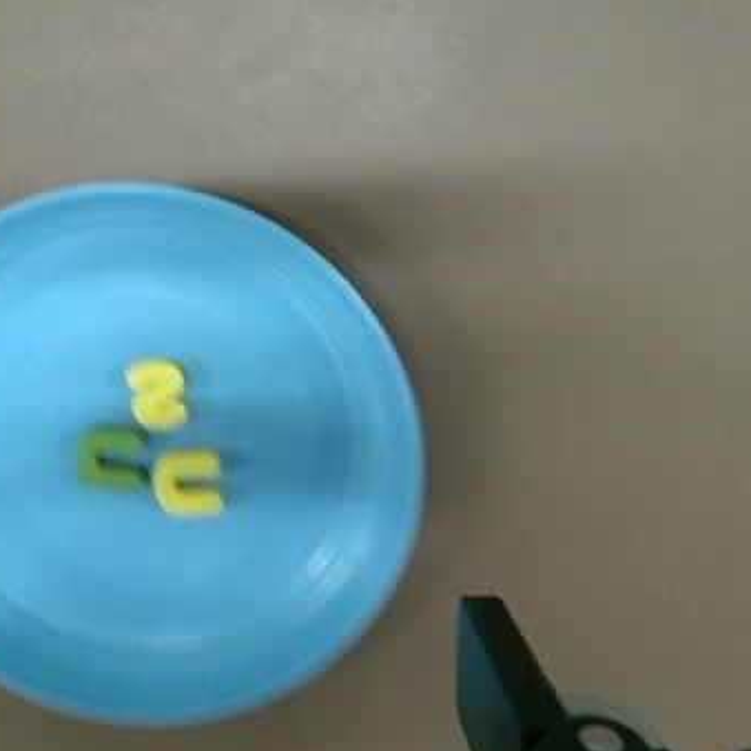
How far forward, along the gripper's axis, is the blue plate at (114, 608) from the tips of the jaws? Roughly is fine. Reply in plain English.
=> About 6 in, forward only.
How far is the blue plate at (114, 608) displaced sideways from the gripper fingers? Roughly is fine. Reply in plain English.
=> My estimate is 2 in left.
